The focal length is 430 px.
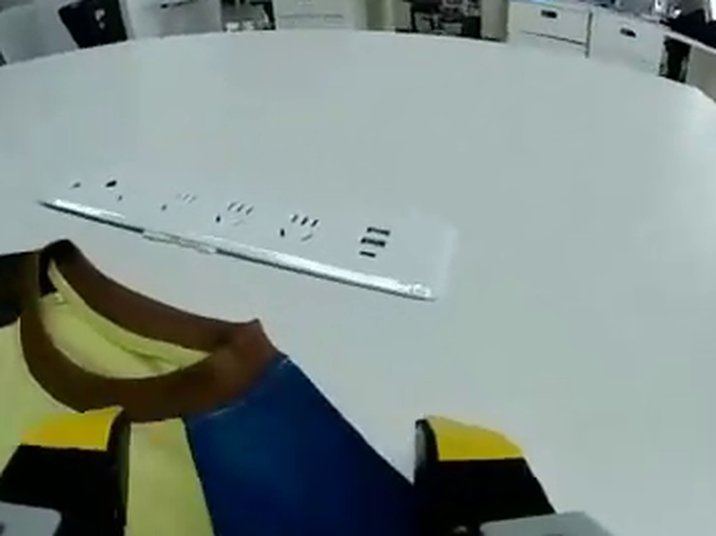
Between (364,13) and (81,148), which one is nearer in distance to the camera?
(81,148)

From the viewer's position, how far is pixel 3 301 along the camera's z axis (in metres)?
0.177

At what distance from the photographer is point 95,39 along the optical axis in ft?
5.984

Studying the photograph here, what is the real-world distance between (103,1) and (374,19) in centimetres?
162.2

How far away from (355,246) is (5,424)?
0.196 metres

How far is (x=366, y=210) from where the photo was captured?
25.8 centimetres

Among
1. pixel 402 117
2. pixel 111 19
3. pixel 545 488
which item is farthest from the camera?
pixel 111 19

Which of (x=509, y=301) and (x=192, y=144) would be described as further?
(x=192, y=144)

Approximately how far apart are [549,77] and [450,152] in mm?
303

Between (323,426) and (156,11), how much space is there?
9.250 ft

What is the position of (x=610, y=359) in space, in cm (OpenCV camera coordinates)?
(12.0, 4.5, 17.2)

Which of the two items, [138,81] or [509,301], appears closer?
[509,301]

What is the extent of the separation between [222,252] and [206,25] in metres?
2.979

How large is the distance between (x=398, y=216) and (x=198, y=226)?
0.121 metres

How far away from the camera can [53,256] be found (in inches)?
7.47

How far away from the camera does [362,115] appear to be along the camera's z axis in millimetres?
372

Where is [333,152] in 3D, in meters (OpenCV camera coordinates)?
(-0.017, -0.088, 0.318)

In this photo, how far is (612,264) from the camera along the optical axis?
8.66 inches

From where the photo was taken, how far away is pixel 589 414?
0.500ft

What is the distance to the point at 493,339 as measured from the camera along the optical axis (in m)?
0.184

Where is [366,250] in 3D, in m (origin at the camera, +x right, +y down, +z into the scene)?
(0.004, -0.009, 0.229)

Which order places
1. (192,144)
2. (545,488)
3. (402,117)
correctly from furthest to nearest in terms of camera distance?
(402,117) → (192,144) → (545,488)

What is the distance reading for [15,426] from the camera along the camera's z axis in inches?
5.01
